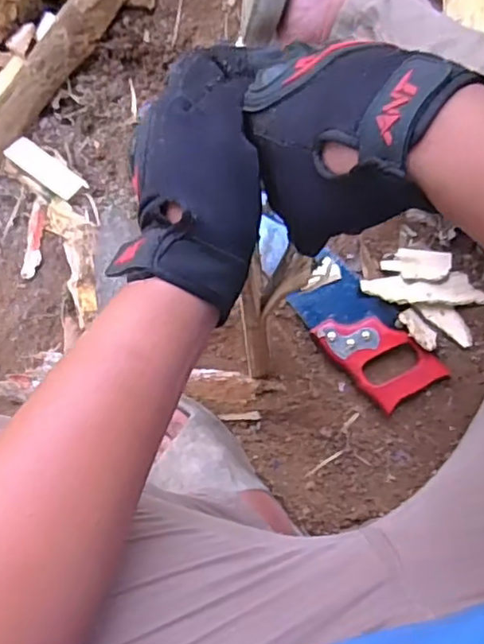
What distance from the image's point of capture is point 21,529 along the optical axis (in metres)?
0.263

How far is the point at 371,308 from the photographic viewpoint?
708mm

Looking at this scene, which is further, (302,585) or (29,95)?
(29,95)

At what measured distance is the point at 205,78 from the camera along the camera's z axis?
361mm

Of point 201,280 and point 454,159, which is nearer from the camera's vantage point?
point 454,159

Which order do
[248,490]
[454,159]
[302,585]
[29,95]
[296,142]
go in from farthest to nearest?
[29,95] → [248,490] → [302,585] → [296,142] → [454,159]

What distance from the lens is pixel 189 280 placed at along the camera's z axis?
0.316m

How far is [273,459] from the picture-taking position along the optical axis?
27.34 inches

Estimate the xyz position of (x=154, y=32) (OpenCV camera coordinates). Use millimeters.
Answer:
(-113, -369, 857)

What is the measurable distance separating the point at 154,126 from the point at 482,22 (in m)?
0.572

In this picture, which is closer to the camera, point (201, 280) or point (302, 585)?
point (201, 280)

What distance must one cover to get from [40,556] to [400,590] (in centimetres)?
22.5

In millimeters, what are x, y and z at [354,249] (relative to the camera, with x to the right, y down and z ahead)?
(133, -82, 729)

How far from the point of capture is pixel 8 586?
0.836 feet

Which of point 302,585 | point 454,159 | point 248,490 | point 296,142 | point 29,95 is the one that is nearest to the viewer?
point 454,159

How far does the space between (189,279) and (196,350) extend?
0.038m

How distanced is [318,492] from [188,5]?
635 mm

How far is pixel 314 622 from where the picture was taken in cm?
35.6

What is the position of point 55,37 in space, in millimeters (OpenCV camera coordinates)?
(-233, -351, 834)

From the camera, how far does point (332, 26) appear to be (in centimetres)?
68.7

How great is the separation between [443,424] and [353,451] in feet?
0.364

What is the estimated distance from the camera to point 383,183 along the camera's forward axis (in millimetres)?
274

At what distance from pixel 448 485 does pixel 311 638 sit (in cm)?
15.4
